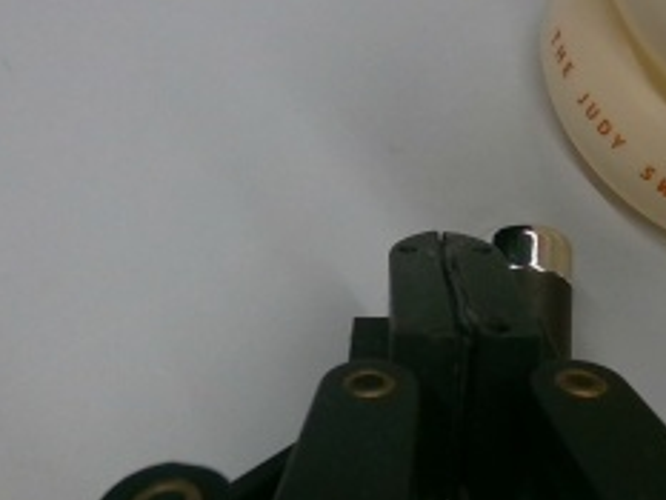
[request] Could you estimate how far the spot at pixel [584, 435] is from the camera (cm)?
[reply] 6.0 centimeters
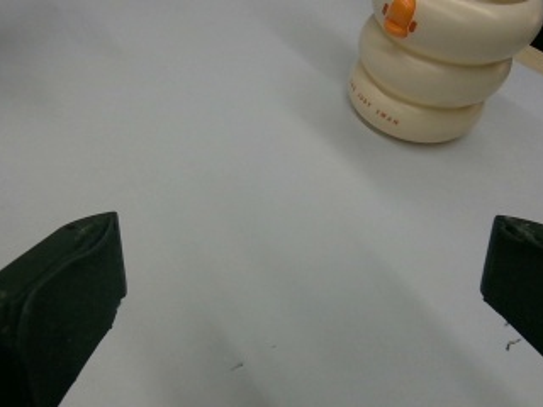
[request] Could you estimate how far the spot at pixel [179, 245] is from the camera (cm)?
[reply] 20.6 centimeters
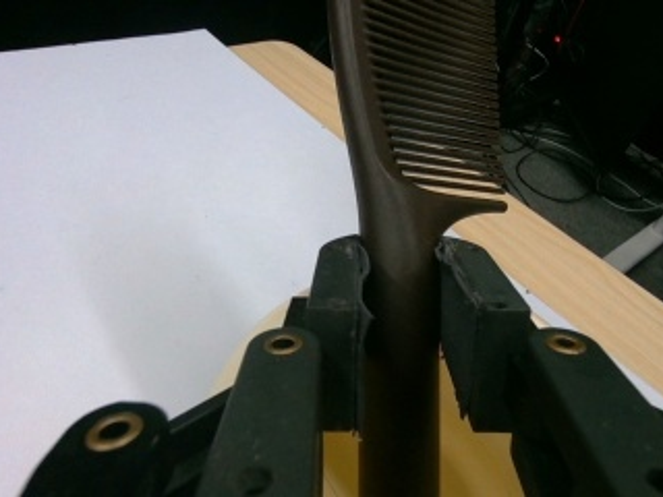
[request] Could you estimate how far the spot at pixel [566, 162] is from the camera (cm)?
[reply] 166.6 centimeters
